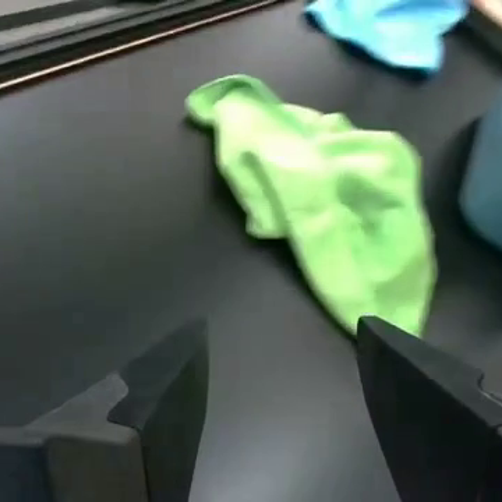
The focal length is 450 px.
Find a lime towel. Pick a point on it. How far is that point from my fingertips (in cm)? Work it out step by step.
Where the fingertips would meet: at (285, 334), depth ≈ 11.0 cm
Lime towel: at (321, 176), depth ≈ 36.3 cm
Forward = object depth - fingertip depth = 36.3 - 11.0 = 25.3 cm
Right of the fingertips ≈ 5.2 cm
Down from the fingertips ≈ -8.2 cm
Distance = √(forward² + right² + down²) = √(25.3² + 5.2² + (-8.2)²) = 27.1 cm
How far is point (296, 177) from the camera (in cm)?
35.3
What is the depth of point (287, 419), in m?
0.30
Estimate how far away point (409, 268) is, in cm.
36.5
